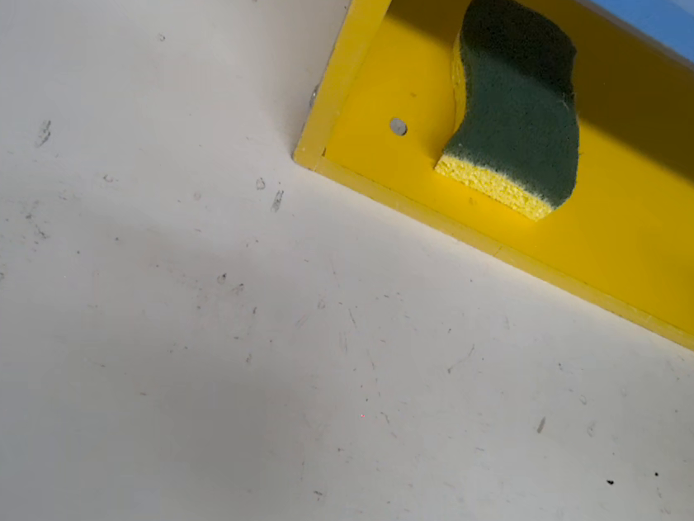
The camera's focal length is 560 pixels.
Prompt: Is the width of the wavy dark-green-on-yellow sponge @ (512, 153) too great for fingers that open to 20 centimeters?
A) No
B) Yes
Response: A

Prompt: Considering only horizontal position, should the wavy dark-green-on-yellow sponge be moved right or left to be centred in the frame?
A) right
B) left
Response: B

